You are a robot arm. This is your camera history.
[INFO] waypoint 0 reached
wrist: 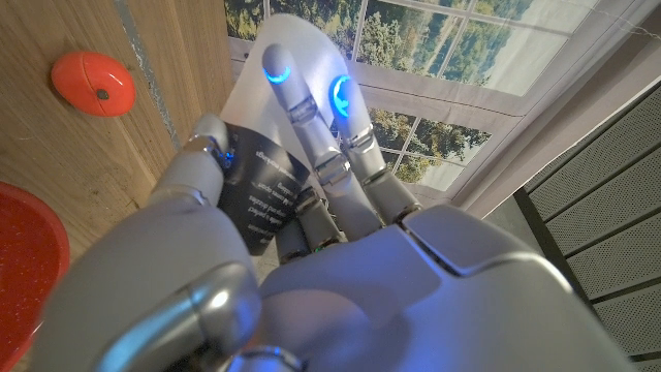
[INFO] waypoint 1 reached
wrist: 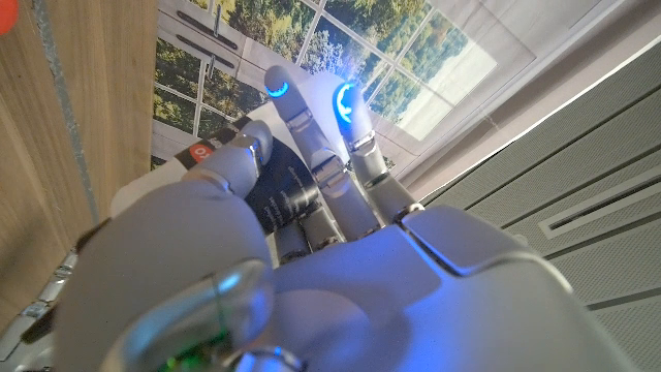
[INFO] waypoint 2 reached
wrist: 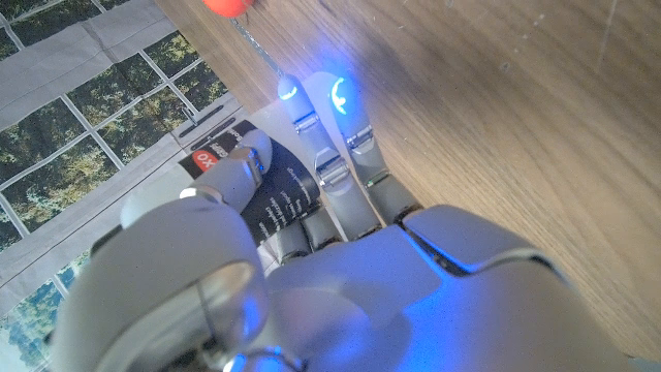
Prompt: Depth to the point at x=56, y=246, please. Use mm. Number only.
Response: 460

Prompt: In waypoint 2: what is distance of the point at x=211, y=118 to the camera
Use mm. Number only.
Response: 579

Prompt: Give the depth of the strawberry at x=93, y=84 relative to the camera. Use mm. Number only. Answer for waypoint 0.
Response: 215

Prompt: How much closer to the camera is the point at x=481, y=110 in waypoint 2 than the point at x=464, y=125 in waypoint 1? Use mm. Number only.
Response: 481

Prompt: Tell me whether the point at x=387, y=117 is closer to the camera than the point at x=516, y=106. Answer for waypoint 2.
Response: nope

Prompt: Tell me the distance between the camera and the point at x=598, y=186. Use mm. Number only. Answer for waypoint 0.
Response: 1058

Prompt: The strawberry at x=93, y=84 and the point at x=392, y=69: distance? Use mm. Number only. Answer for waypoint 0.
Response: 514

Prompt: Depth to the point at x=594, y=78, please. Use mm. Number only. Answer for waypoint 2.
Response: 104

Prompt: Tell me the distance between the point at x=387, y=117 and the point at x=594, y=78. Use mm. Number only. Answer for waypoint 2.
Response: 131

